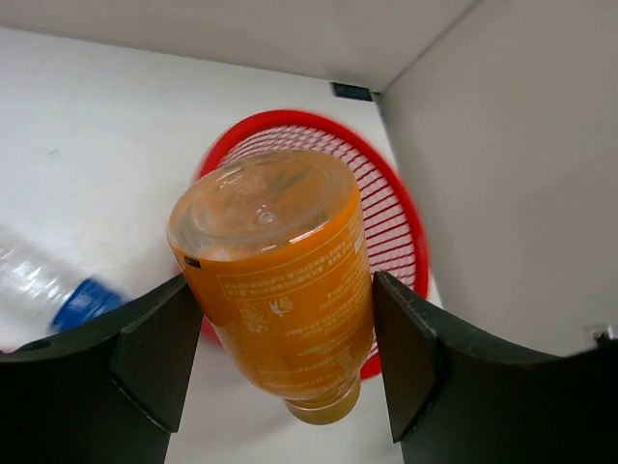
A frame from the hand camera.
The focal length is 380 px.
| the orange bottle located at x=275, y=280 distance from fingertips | 2.0in. |
